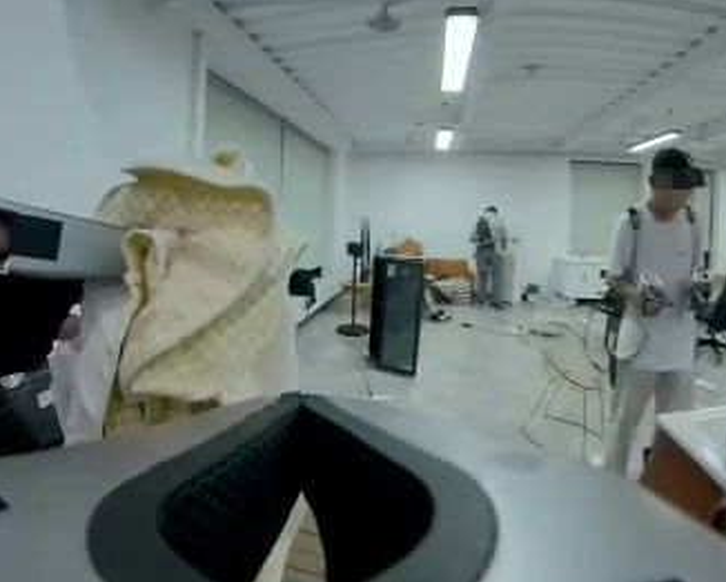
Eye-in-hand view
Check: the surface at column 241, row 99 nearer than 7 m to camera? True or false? True
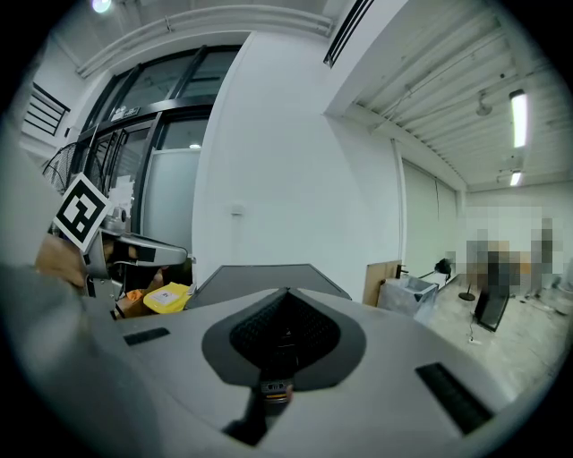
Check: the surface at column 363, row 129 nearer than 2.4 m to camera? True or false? True
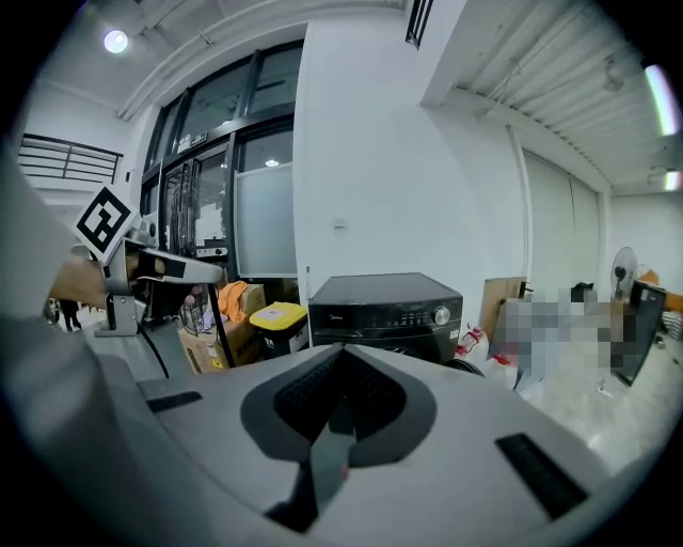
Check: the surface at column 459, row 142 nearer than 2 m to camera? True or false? True
